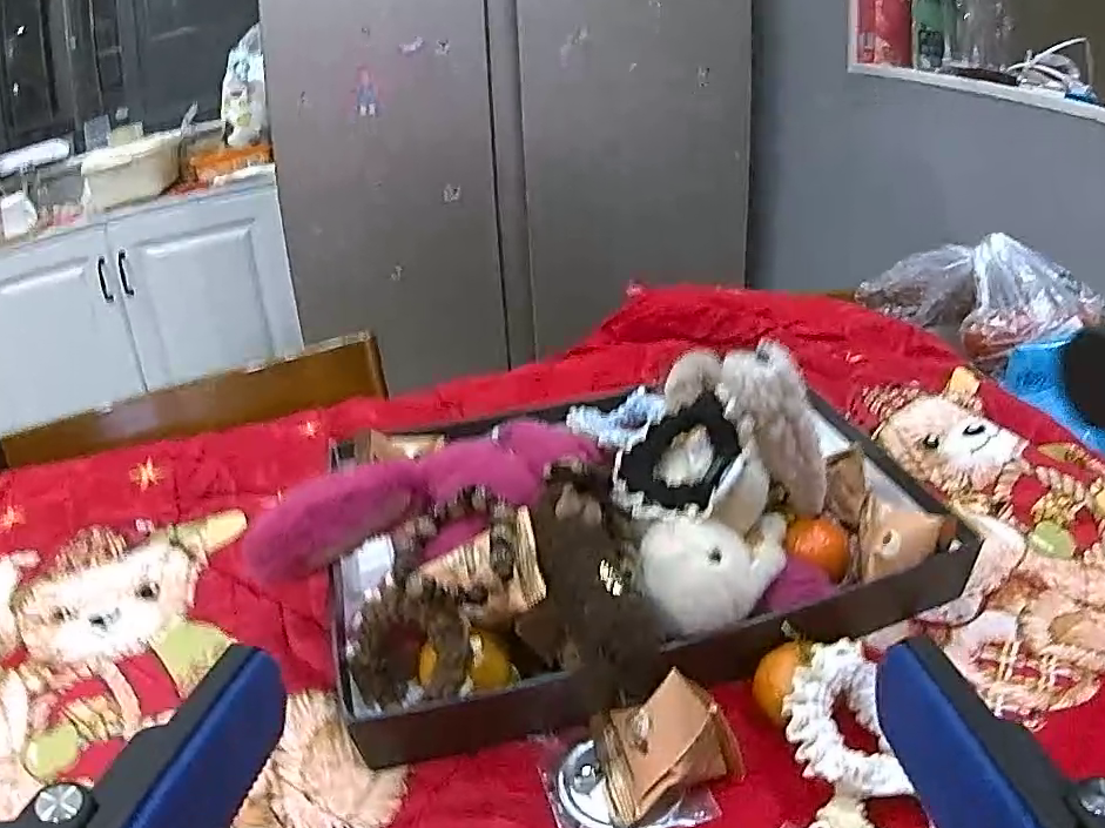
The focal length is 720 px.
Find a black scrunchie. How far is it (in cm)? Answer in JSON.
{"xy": [637, 469], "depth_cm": 32.5}
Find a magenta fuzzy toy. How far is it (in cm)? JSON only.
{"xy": [350, 505], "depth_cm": 31.4}
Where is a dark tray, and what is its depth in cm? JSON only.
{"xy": [552, 702], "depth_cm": 27.6}
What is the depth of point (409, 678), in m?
0.301
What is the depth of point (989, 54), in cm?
84.9
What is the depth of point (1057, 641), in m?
0.307
